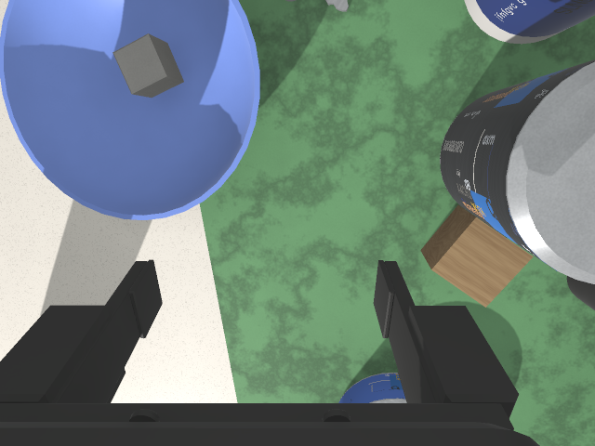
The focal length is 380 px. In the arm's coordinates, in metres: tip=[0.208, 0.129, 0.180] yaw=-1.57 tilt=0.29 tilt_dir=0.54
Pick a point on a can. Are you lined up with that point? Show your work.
Can: at (531, 166)
Spot straight below the gripper: (310, 211)
Error right in the image ≈ 0.081 m
Error up in the image ≈ 0.039 m
Image right, in the arm's axes = (cos(yaw), sin(yaw)) = (cos(-1.57), sin(-1.57)) = (0.001, -1.000)
Image up, in the arm's axes = (-sin(yaw), cos(yaw)) = (1.000, 0.001)
Move = error right * image right + error up * image up = 0.081 * (0.001, -1.000) + 0.039 * (1.000, 0.001) = (0.039, -0.081) m
New position = tip + move = (0.208, 0.129) + (0.039, -0.081) = (0.247, 0.048) m
Distance to move = sqrt(0.039^2 + (-0.081)^2) = 0.090 m
Lined up (within 0.02 m)? 0.090 >= 0.02, so no
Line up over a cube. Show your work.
Cube: at (148, 66)
Spot straight below the gripper: (310, 211)
Error right in the image ≈ -0.088 m
Error up in the image ≈ 0.085 m
Image right, in the arm's axes = (cos(yaw), sin(yaw)) = (cos(-1.57), sin(-1.57)) = (0.001, -1.000)
Image up, in the arm's axes = (-sin(yaw), cos(yaw)) = (1.000, 0.001)
Move = error right * image right + error up * image up = -0.088 * (0.001, -1.000) + 0.085 * (1.000, 0.001) = (0.085, 0.088) m
New position = tip + move = (0.208, 0.129) + (0.085, 0.088) = (0.293, 0.217) m
Distance to move = sqrt(0.085^2 + 0.088^2) = 0.122 m
Lined up before moving (within 0.02 m)? 0.122 >= 0.02, so no
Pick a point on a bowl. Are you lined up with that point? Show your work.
Bowl: at (117, 127)
Spot straight below the gripper: (310, 211)
Error right in the image ≈ -0.126 m
Error up in the image ≈ 0.052 m
Image right, in the arm's axes = (cos(yaw), sin(yaw)) = (cos(-1.57), sin(-1.57)) = (0.001, -1.000)
Image up, in the arm's axes = (-sin(yaw), cos(yaw)) = (1.000, 0.001)
Move = error right * image right + error up * image up = -0.126 * (0.001, -1.000) + 0.052 * (1.000, 0.001) = (0.052, 0.126) m
New position = tip + move = (0.208, 0.129) + (0.052, 0.126) = (0.260, 0.255) m
Distance to move = sqrt(0.052^2 + 0.126^2) = 0.136 m
Lined up (within 0.02 m)? 0.136 >= 0.02, so no
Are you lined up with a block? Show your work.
Block: at (473, 256)
Spot straight below the gripper: (310, 211)
Error right in the image ≈ 0.091 m
Error up in the image ≈ -0.014 m
Image right, in the arm's axes = (cos(yaw), sin(yaw)) = (cos(-1.57), sin(-1.57)) = (0.001, -1.000)
Image up, in the arm's axes = (-sin(yaw), cos(yaw)) = (1.000, 0.001)
Move = error right * image right + error up * image up = 0.091 * (0.001, -1.000) + (-0.014) * (1.000, 0.001) = (-0.014, -0.091) m
New position = tip + move = (0.208, 0.129) + (-0.014, -0.091) = (0.194, 0.038) m
Distance to move = sqrt((-0.014)^2 + (-0.091)^2) = 0.092 m
Lined up (within 0.02 m)? 0.092 >= 0.02, so no
